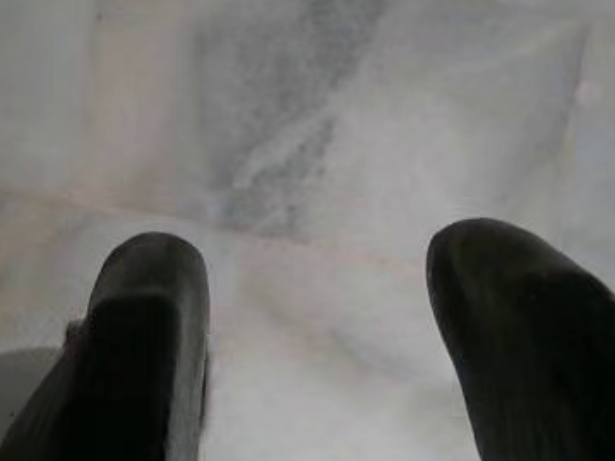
Query: What depth would a depth sensor at the camera report for the tiled floor at [285, 71], in inches? Format: JSON
Result: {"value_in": 23.6}
Query: Point [237, 328] — depth, in inches? Format: JSON
Result: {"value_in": 24.0}
Query: what is distance of point [232, 60] to the camera
In inches, please. Format: JSON
Result: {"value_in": 23.4}
Query: What's the depth of point [367, 424] in this frame, in inches? Format: JSON
Result: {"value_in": 24.4}
Query: the depth at point [466, 0], in inches? Format: JSON
Result: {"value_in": 24.0}
Query: Give the depth of point [358, 38] relative to the camera. In inches, please. Format: JSON
Result: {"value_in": 23.8}
